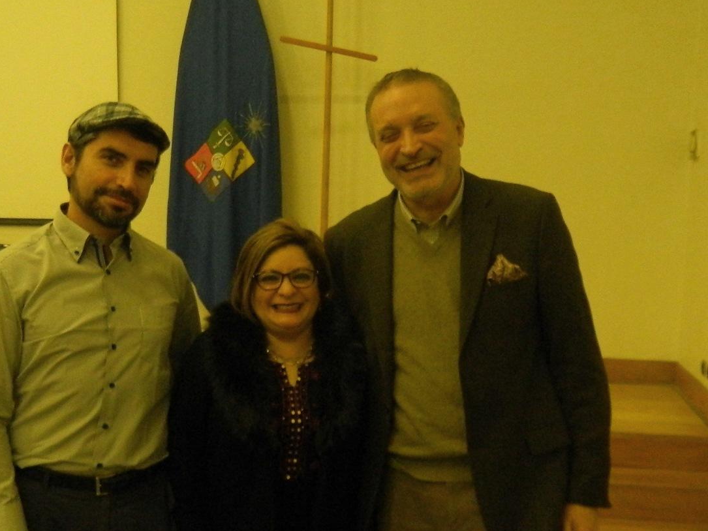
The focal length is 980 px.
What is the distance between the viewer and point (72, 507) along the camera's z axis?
5.53 ft

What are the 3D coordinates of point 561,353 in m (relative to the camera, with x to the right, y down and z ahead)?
(0.36, 0.15, 1.70)

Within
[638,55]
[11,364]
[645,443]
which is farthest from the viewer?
[638,55]

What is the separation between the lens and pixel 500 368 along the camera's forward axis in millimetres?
1653

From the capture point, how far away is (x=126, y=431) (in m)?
1.71

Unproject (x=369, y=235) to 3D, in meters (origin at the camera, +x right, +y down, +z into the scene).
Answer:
(0.03, -0.05, 1.79)

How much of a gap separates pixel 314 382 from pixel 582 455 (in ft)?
1.57

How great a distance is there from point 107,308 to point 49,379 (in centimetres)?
16

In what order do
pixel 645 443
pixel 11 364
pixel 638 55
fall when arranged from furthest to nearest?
pixel 638 55
pixel 645 443
pixel 11 364

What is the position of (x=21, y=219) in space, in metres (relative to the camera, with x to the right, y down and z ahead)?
(-1.93, -0.27, 5.68)

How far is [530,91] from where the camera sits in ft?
16.7

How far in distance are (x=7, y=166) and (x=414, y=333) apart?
4541mm

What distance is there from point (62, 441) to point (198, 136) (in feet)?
12.1

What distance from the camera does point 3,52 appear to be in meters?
5.65

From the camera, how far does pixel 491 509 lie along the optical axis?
1.65m

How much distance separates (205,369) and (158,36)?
4160mm

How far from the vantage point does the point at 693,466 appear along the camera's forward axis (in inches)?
152

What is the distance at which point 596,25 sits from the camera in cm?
503

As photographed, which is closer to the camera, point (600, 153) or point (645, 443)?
point (645, 443)

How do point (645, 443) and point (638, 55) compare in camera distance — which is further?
point (638, 55)

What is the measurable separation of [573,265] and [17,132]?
464 centimetres

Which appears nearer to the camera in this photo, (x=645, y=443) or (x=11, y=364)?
(x=11, y=364)

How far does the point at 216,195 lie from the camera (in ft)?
17.1
